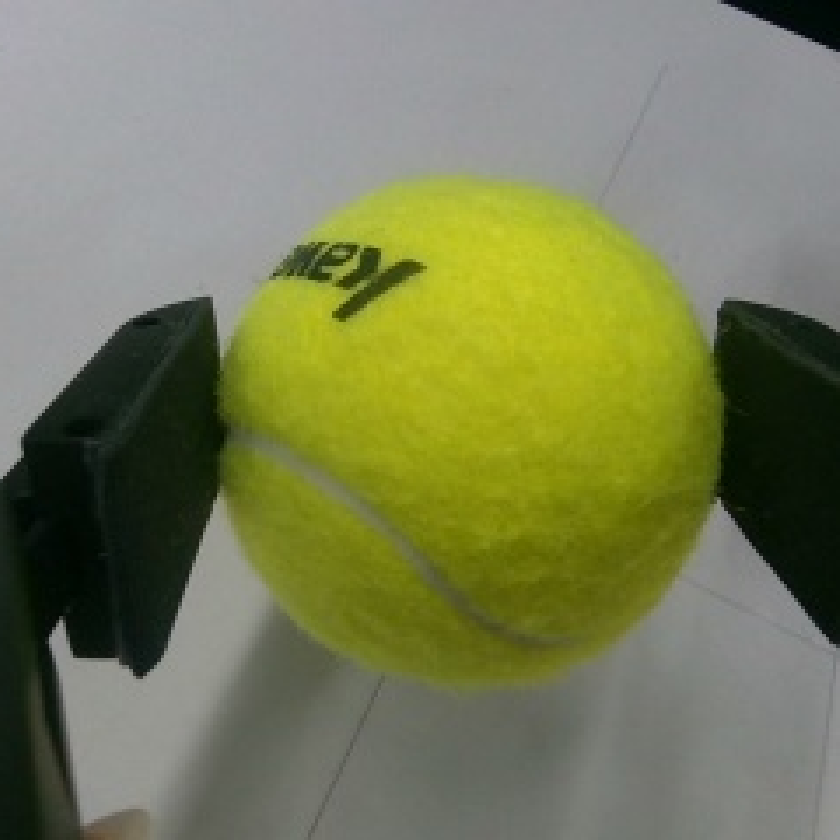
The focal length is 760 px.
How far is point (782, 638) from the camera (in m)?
0.174
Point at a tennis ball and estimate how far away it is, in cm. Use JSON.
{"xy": [470, 393], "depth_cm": 6.7}
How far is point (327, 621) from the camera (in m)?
0.082
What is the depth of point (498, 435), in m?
0.067
